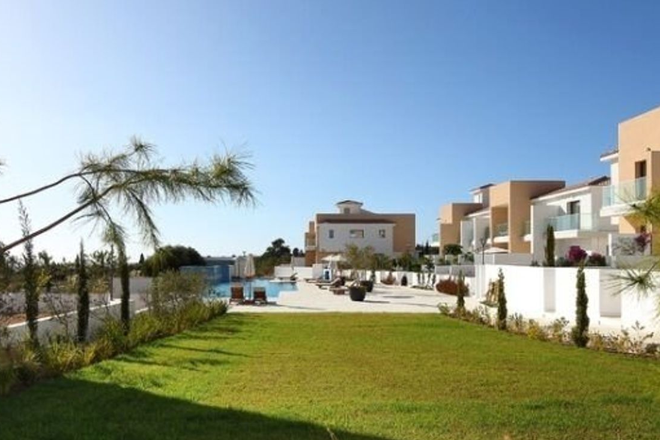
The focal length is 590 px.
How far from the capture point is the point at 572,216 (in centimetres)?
2868

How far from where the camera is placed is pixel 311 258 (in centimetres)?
7184

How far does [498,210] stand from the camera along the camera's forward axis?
42131mm

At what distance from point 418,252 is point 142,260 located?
6546 centimetres

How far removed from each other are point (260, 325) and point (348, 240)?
162ft

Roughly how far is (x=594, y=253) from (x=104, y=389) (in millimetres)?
22741

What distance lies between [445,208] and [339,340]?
44.5 metres

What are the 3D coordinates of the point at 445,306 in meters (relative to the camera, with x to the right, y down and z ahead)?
(3.91, 2.95, 19.92)

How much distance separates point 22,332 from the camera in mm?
10645

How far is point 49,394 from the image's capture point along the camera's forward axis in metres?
7.55

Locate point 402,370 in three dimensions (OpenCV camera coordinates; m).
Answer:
(1.16, 2.42, 9.35)

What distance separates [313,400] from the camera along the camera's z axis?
7.07 m

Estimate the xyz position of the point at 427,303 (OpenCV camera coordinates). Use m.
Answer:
(4.15, 3.60, 25.17)

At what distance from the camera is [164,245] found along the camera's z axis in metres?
2.15

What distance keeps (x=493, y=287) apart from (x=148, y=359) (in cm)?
1291

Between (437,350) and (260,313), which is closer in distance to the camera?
(437,350)

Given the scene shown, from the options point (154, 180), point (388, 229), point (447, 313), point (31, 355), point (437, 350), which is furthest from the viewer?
point (388, 229)

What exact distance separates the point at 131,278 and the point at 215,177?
29027mm

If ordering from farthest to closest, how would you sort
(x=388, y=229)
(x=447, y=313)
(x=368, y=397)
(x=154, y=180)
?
(x=388, y=229), (x=447, y=313), (x=368, y=397), (x=154, y=180)

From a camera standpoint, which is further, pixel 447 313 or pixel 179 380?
pixel 447 313

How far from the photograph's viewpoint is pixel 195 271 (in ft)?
70.1

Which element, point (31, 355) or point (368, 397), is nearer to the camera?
point (368, 397)

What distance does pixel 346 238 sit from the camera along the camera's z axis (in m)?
66.6
